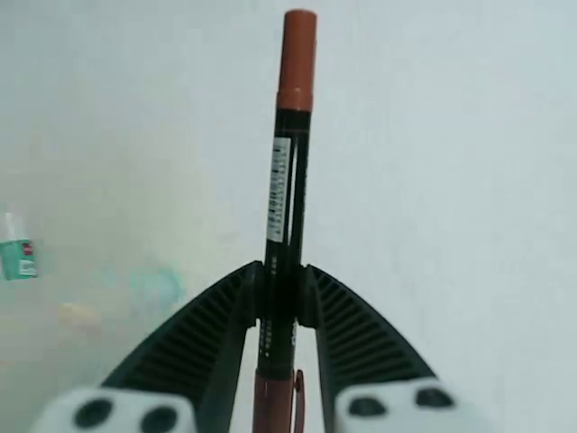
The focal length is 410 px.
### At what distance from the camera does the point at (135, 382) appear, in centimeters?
8.6 centimetres

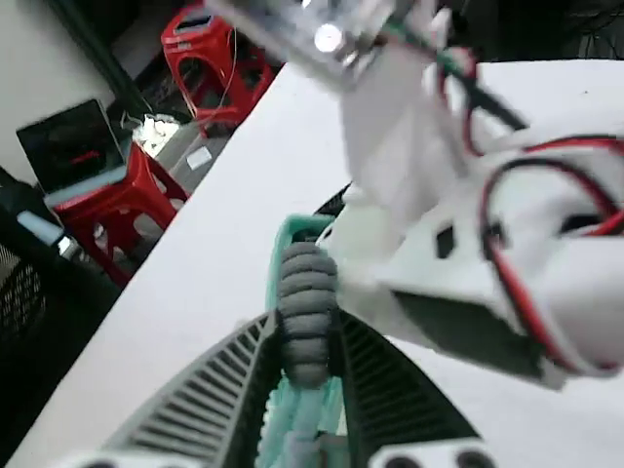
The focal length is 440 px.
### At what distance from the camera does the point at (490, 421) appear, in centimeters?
32.5 centimetres

